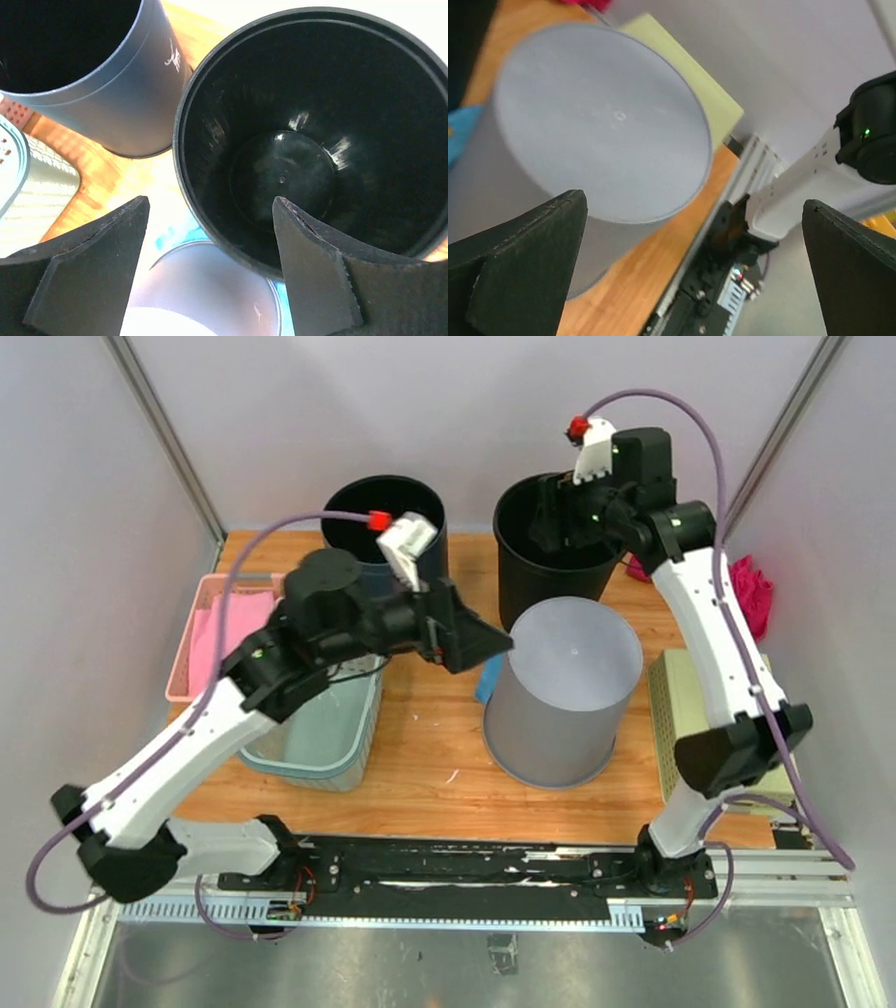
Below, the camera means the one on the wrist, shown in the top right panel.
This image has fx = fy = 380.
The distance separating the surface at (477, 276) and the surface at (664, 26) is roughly 769 mm.
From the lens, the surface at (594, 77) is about 323 mm away.
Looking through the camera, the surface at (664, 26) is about 778 mm away.
